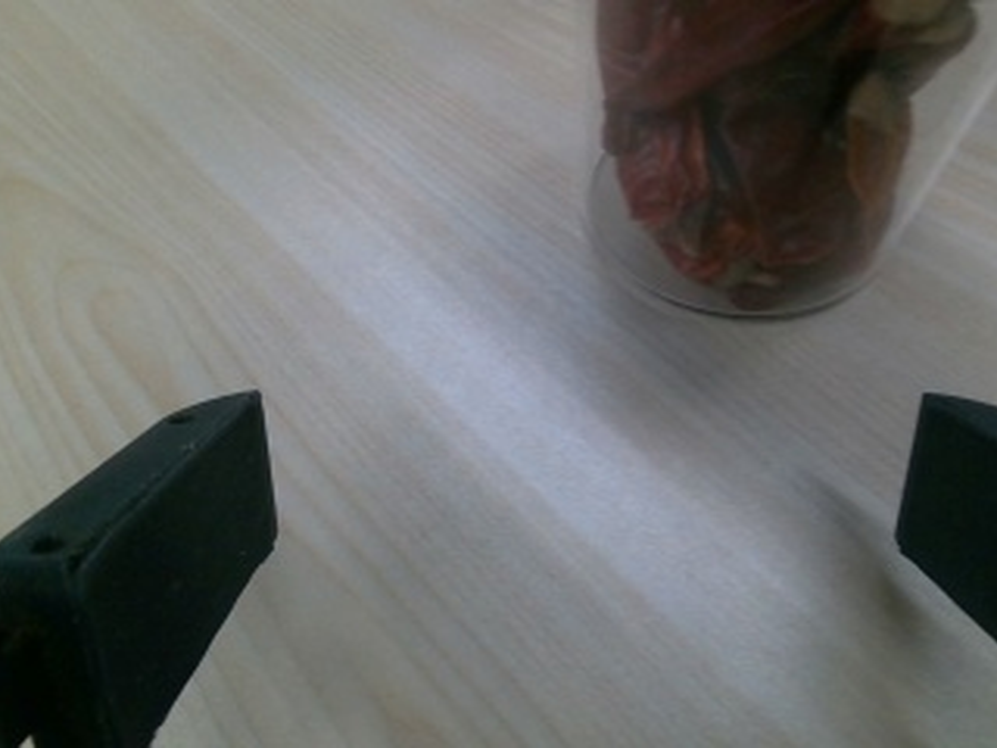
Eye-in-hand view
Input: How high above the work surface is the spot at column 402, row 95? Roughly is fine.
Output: about 0 cm
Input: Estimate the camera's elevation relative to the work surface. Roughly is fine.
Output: about 11 cm
